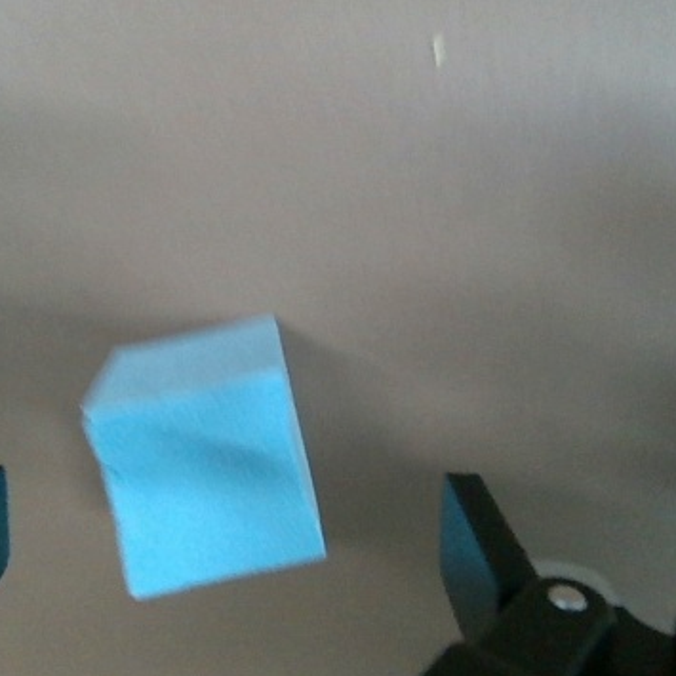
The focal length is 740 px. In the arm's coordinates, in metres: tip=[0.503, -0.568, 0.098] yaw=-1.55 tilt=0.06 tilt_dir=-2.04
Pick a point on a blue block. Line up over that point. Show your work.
Blue block: at (206, 459)
Where the gripper would land: (227, 447)
Error right in the image ≈ -0.006 m
Error up in the image ≈ -0.003 m
Image right, in the arm's axes = (cos(yaw), sin(yaw)) = (cos(-1.55), sin(-1.55)) = (0.021, -1.000)
Image up, in the arm's axes = (-sin(yaw), cos(yaw)) = (1.000, 0.021)
Move = error right × image right + error up × image up = -0.006 × (0.021, -1.000) + (-0.003) × (1.000, 0.021) = (-0.003, 0.006) m
Goal = tip + move = (0.503, -0.568) + (-0.003, 0.006) = (0.500, -0.562) m
Distance to move = √((-0.003)² + 0.006²) = 0.007 m
Lined up to begin with (within 0.02 m)? 0.007 < 0.02, so yes
